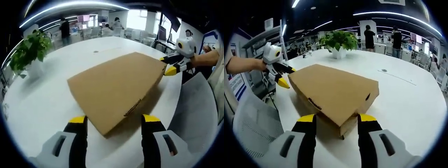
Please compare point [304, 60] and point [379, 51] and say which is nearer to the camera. point [304, 60]
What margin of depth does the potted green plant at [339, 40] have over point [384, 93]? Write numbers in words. thirty-two centimetres
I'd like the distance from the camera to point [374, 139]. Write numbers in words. four centimetres
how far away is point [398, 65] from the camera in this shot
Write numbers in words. forty-nine centimetres
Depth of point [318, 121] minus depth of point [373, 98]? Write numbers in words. four centimetres
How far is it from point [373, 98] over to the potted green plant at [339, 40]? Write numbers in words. fifty-nine centimetres
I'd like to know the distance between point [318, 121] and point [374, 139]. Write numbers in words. eighteen centimetres
